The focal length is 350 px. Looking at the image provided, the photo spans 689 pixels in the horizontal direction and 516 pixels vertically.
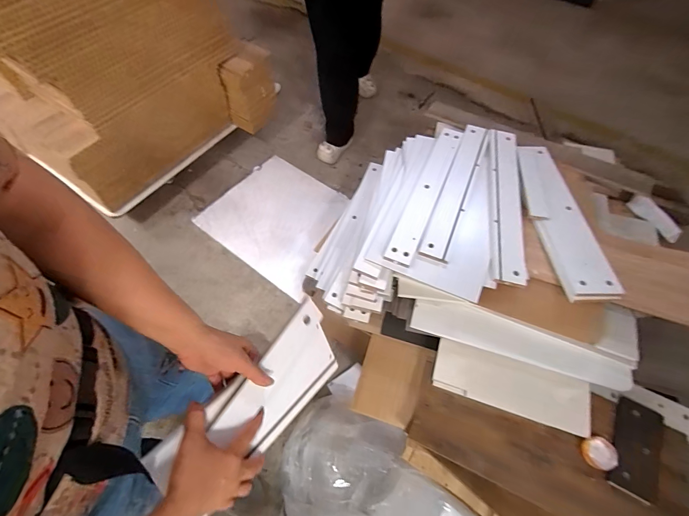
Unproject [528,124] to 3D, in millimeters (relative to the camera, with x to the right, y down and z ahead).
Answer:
(1108, -807, 2086)

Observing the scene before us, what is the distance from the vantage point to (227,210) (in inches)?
65.01

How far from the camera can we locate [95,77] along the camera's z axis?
1145 mm

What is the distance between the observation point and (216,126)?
1693mm

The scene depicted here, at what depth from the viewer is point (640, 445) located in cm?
82.0

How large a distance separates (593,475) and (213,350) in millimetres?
910

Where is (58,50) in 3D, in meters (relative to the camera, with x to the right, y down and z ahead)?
(-0.844, -0.611, 1.020)

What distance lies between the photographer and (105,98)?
47.29 inches

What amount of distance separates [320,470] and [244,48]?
1.706 m

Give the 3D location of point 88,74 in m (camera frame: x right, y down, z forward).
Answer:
(-0.831, -0.596, 1.122)

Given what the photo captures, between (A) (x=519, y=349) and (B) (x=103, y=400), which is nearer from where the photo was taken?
(B) (x=103, y=400)

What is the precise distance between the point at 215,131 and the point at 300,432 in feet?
4.633

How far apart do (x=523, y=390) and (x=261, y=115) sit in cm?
161.7

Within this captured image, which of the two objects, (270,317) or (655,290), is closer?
(655,290)

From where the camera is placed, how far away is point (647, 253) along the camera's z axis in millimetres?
917

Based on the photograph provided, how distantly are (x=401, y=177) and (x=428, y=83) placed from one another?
1536 mm

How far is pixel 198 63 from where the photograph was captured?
1.449 meters

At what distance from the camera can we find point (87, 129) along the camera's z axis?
119.5cm

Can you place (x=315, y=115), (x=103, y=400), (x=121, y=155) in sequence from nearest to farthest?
(x=103, y=400) < (x=121, y=155) < (x=315, y=115)

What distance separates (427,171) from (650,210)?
77.3 cm

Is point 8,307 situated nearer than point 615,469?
Yes

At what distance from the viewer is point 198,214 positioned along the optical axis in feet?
5.320

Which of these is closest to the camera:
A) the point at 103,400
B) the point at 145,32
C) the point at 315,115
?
the point at 103,400
